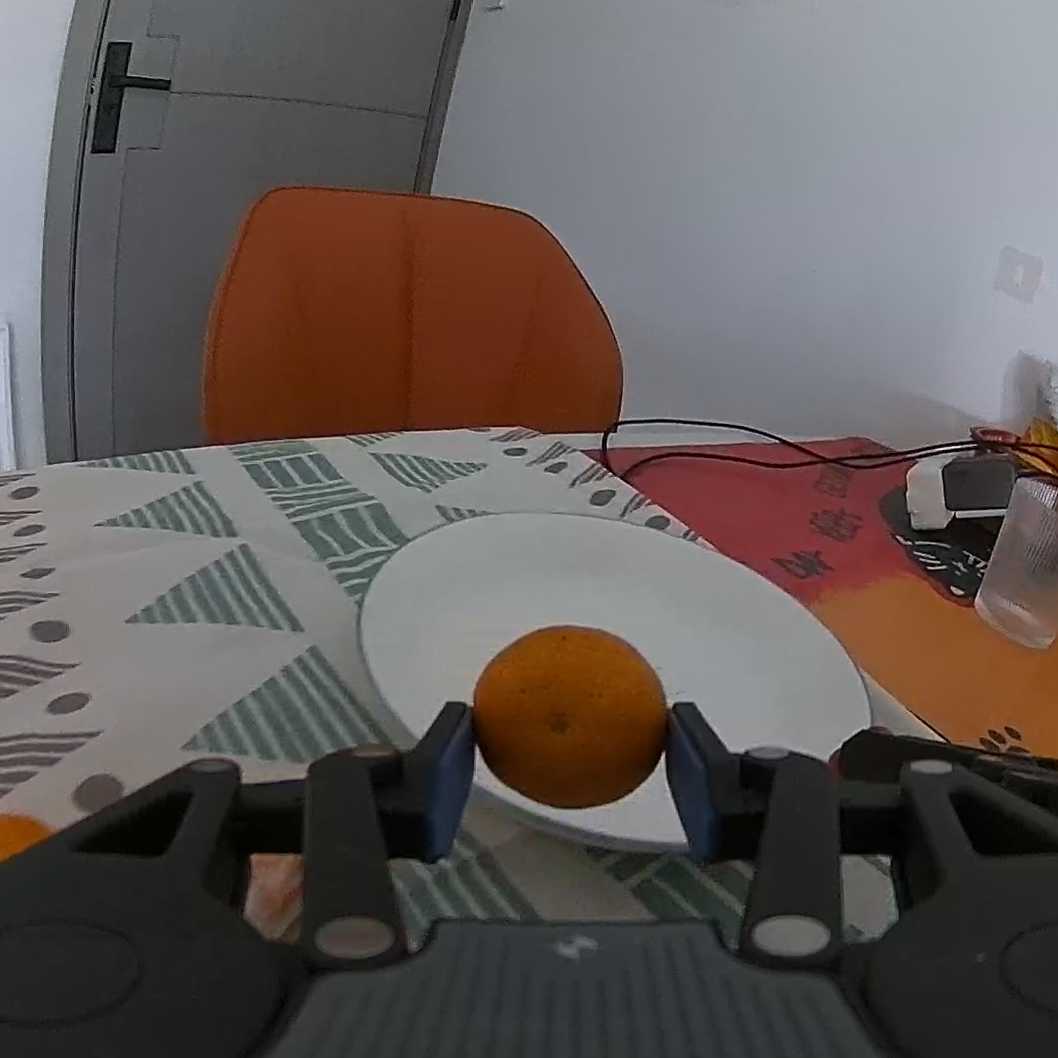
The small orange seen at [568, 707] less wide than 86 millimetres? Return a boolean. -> True
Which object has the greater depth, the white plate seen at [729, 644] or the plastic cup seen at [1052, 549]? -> The plastic cup.
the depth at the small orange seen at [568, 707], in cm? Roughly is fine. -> 13 centimetres.
